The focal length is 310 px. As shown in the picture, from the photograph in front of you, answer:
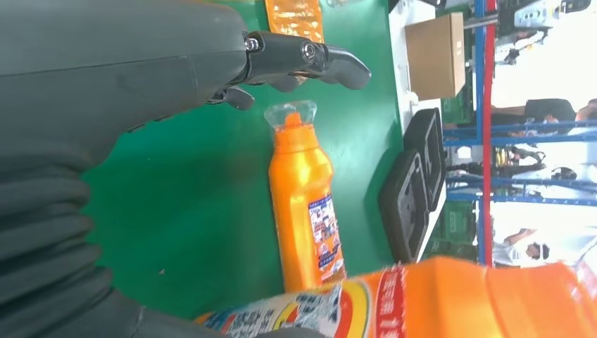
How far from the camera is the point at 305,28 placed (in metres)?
0.469

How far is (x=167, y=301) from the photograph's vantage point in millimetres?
306

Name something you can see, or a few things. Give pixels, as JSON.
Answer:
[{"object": "held bottle", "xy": [422, 298]}]
